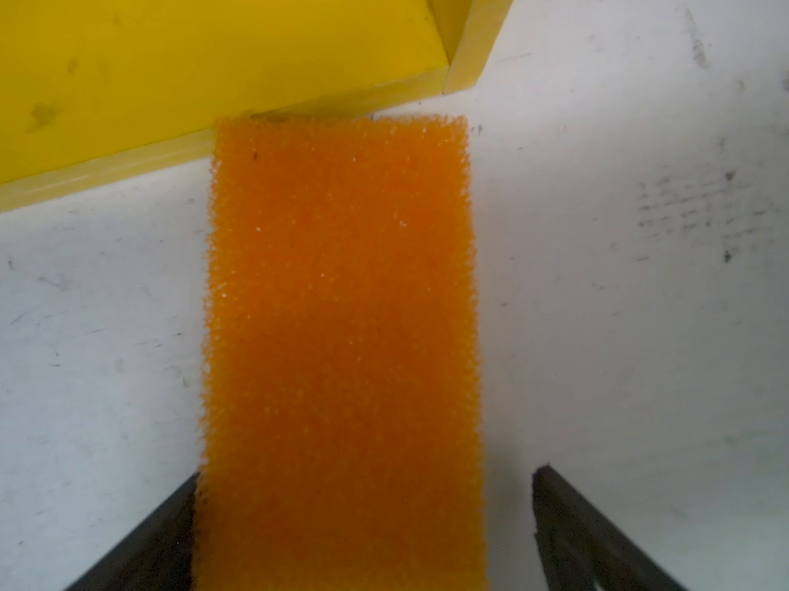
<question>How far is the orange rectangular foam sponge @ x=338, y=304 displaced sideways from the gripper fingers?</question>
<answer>left: 0.8 cm</answer>
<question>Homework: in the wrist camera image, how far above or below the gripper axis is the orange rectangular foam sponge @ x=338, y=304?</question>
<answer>up: 4.4 cm</answer>
